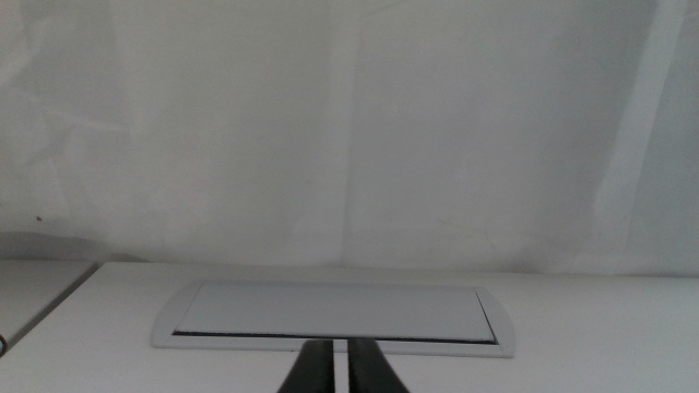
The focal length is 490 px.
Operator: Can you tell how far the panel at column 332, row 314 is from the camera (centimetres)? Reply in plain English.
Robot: It's about 48.0 cm away.
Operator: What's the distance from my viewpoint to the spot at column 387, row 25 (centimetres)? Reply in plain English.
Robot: The camera is 47.8 cm from the spot at column 387, row 25.
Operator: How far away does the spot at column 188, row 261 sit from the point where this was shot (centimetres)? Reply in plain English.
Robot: Approximately 59.6 cm.
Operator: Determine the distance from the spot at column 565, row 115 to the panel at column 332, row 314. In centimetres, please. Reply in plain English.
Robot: I get 31.8 cm.
